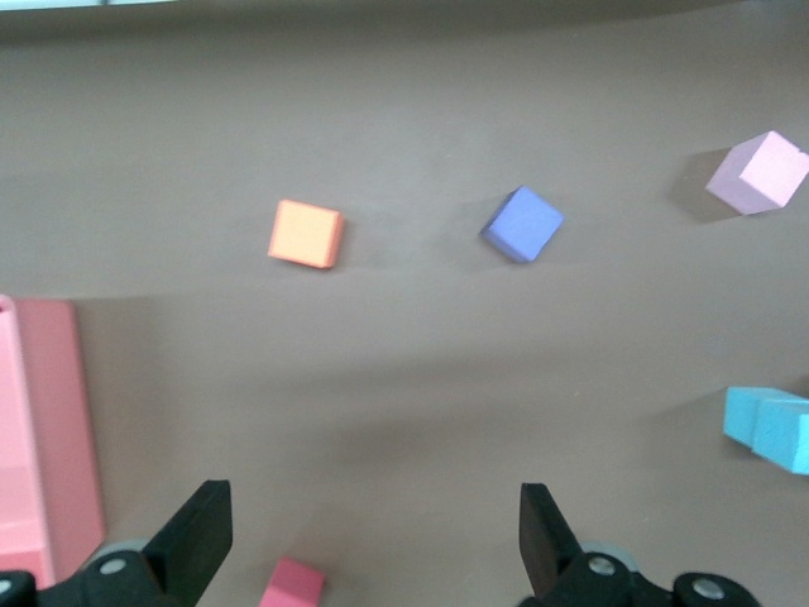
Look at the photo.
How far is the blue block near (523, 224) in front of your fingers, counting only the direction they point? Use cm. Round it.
37 centimeters
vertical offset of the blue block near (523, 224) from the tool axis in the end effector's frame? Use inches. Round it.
up: 5 inches
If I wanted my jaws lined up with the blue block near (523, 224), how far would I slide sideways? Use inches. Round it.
right: 5 inches
